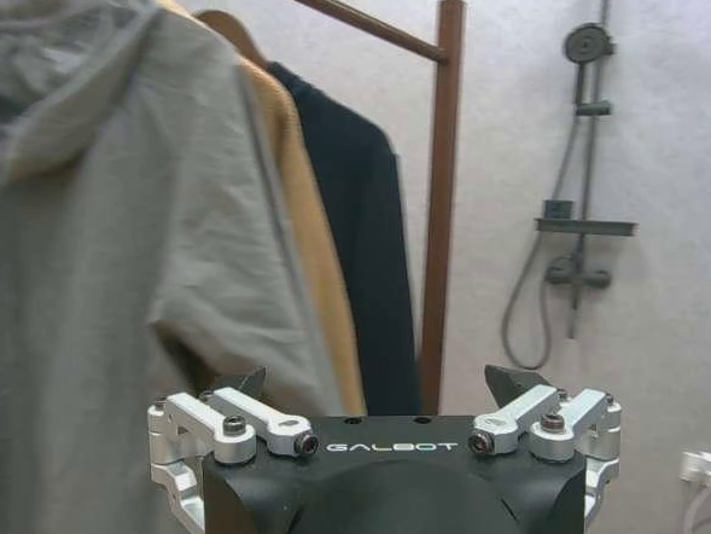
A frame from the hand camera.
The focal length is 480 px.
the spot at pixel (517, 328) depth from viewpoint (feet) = 5.4
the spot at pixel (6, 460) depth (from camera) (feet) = 1.4
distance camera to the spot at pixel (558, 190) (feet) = 5.1
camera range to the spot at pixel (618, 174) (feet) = 4.9
